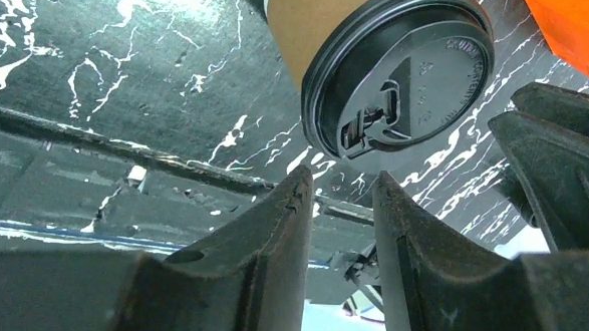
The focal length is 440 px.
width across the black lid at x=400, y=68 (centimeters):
9
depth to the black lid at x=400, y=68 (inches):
6
